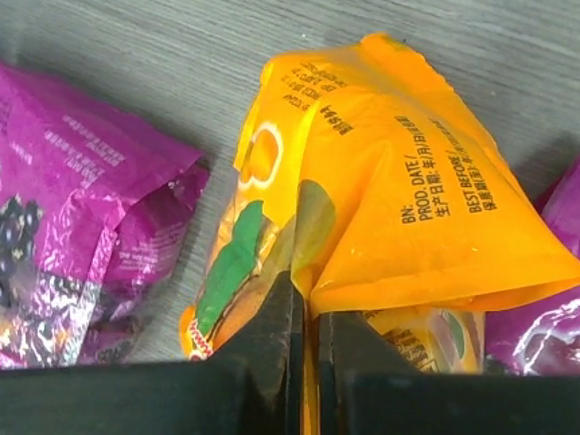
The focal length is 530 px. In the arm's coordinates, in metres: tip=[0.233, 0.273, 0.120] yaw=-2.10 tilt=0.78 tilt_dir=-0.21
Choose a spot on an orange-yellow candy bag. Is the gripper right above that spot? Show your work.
Orange-yellow candy bag: pixel (359, 213)
Going straight down, the gripper lands at: (385, 233)
Error right in the picture ≈ 0.017 m, ignoring height (the point only appears left of the landing spot because of the viewpoint)
Error up in the picture ≈ 0.025 m
Picture right, in the arm's axes = (cos(yaw), sin(yaw)) = (cos(-2.10), sin(-2.10)) = (-0.505, -0.863)
Picture up, in the arm's axes = (-sin(yaw), cos(yaw)) = (0.863, -0.505)
Move = error right × picture right + error up × picture up = 0.017 × (-0.505, -0.863) + 0.025 × (0.863, -0.505) = (0.013, -0.027) m
New position = tip + move = (0.233, 0.273) + (0.013, -0.027) = (0.246, 0.246) m
Length of the move = √(0.013² + (-0.027)²) = 0.030 m
Lined up (within 0.02 m)? 0.030 ≥ 0.02, so no
